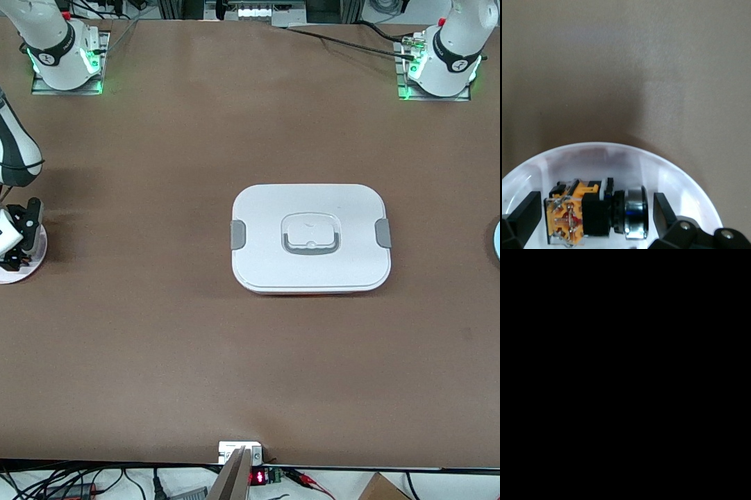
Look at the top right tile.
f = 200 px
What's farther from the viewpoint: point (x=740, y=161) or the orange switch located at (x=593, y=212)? Point (x=740, y=161).
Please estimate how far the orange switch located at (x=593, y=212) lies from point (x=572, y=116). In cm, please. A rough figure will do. 7 centimetres.
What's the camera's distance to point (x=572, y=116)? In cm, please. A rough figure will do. 15 centimetres.
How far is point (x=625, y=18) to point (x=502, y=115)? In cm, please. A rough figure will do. 11 centimetres.
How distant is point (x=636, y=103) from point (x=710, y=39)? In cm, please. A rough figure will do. 7 centimetres.
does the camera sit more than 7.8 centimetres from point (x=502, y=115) Yes.
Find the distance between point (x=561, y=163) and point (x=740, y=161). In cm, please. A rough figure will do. 14 centimetres.
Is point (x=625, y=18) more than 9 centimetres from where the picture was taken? Yes.
